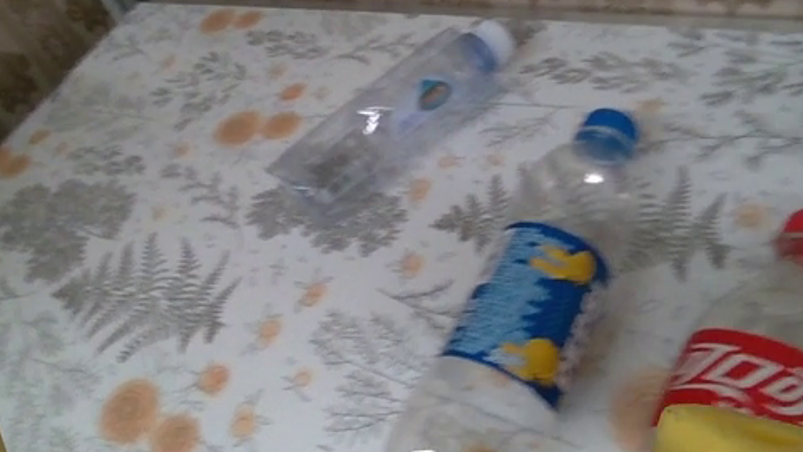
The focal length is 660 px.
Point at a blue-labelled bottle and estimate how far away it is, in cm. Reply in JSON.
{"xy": [519, 310], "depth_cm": 28.5}
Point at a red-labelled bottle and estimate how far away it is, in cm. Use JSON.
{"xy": [767, 369], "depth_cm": 23.2}
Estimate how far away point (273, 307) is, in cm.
40.8
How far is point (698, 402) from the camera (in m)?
0.238
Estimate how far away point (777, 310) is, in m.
0.255
